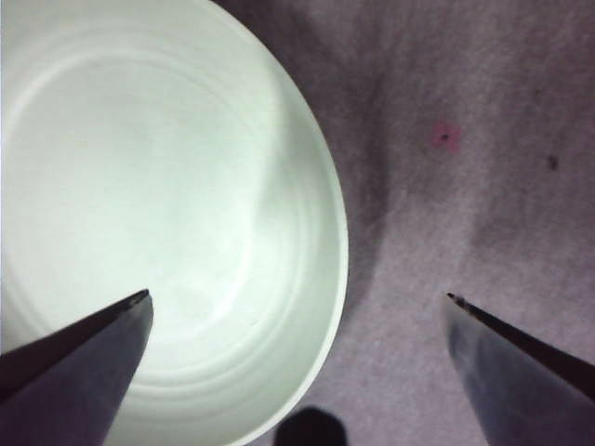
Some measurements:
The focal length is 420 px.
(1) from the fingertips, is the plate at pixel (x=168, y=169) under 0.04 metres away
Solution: nope
